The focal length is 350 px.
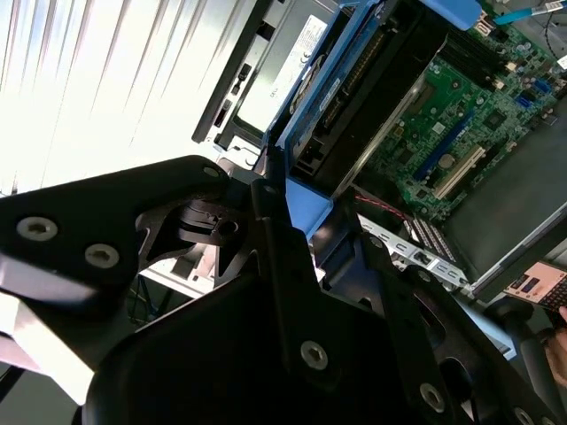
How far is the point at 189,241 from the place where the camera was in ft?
0.350

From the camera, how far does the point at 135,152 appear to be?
20.03 inches

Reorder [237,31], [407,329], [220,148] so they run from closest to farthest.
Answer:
1. [407,329]
2. [237,31]
3. [220,148]

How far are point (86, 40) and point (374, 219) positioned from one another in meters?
0.416

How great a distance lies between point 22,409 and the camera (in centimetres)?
109.2

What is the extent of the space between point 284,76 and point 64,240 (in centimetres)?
26.4

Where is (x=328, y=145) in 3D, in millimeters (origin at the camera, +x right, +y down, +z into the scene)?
(19, -27, 144)

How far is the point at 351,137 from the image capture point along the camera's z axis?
142 mm

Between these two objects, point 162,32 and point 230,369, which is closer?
point 230,369

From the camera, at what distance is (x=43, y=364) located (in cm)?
6.6

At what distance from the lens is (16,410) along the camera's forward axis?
1.080 metres

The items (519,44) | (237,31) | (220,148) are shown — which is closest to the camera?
(237,31)

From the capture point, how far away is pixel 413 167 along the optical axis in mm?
479

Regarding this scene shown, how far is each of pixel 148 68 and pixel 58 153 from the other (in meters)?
0.200

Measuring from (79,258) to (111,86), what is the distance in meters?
0.476

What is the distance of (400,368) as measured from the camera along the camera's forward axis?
0.073 m

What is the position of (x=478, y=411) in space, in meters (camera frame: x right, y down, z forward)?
(0.049, 0.050, 0.087)

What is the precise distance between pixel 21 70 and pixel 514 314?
2.774ft

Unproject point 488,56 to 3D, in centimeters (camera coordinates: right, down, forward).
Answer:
(24.2, -18.0, 40.6)

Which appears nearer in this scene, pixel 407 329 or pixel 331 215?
pixel 407 329

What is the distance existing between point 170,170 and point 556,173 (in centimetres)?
42.1

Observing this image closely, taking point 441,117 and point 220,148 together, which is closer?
point 220,148

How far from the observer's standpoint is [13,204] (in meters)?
0.068
